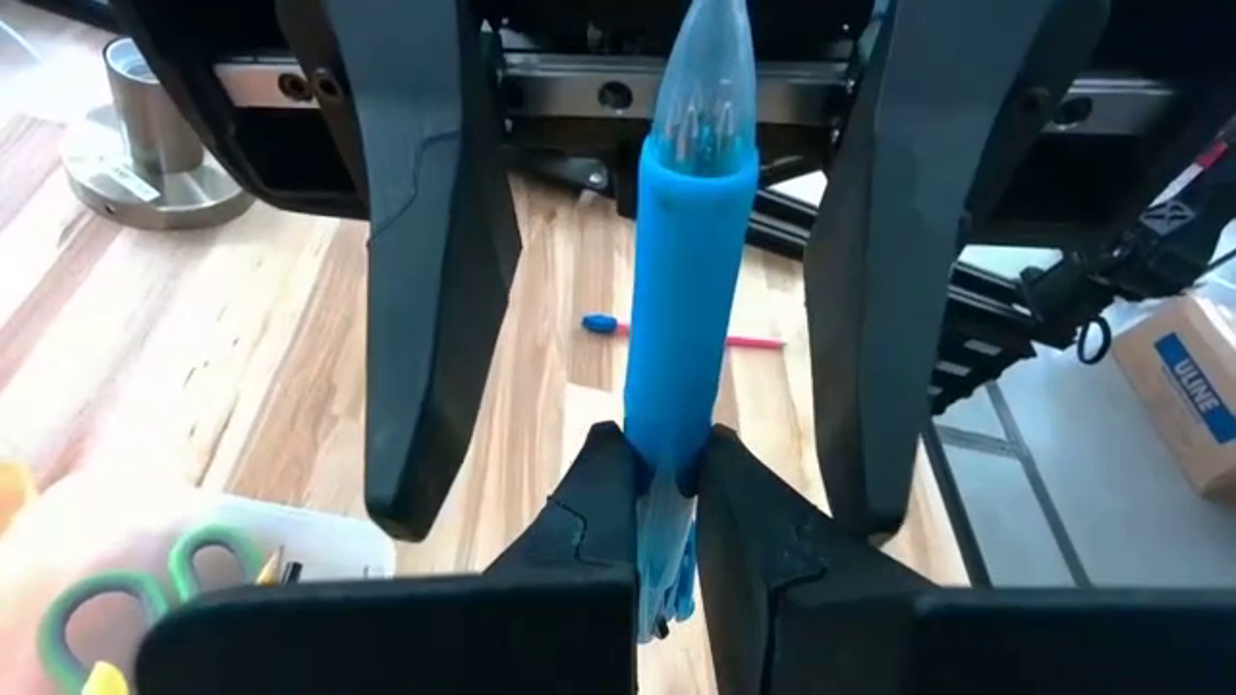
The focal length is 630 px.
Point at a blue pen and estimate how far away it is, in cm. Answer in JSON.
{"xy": [698, 157], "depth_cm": 7.2}
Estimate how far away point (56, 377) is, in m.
0.29
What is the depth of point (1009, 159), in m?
0.10
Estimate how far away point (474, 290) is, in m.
0.09
